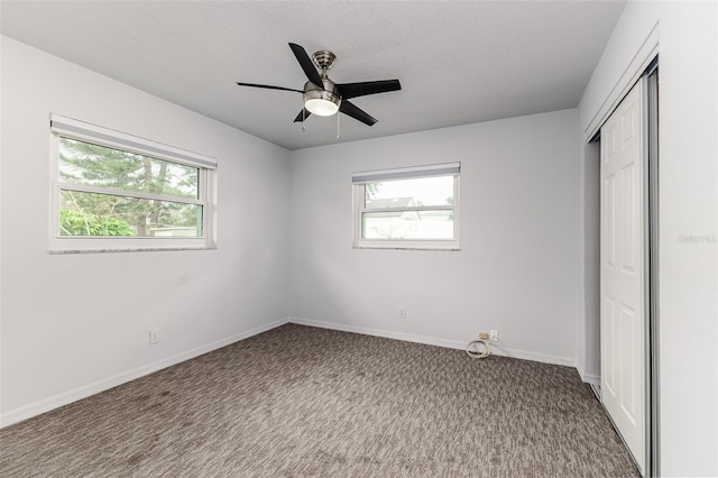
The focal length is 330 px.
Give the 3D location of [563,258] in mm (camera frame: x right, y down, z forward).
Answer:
(2002, 192, 3268)

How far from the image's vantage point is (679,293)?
1.25 metres

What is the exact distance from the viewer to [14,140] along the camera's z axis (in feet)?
7.23

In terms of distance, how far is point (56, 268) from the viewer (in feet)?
7.87

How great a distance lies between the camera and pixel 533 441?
201 centimetres

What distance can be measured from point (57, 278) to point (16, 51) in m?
1.54

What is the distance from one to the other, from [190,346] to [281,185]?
230 cm

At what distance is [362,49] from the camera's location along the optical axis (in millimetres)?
2229

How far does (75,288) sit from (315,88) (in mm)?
2301

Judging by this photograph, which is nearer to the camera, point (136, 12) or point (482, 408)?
point (136, 12)

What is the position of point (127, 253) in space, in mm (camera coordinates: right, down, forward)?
(-1966, 119, 2836)

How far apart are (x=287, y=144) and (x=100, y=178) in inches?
87.7

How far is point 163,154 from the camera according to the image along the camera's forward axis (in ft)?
10.3

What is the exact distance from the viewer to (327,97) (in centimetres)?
213

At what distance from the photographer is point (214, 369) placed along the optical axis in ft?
10.1

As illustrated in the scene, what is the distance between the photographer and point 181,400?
2.52 m

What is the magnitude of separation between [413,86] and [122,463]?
10.4 ft

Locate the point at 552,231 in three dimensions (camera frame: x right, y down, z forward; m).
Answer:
(1.92, -0.07, 3.31)

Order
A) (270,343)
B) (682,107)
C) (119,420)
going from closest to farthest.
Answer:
(682,107) → (119,420) → (270,343)

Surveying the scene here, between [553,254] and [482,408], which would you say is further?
[553,254]

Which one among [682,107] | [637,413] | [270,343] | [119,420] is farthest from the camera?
[270,343]

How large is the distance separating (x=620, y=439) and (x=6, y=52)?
14.8 ft
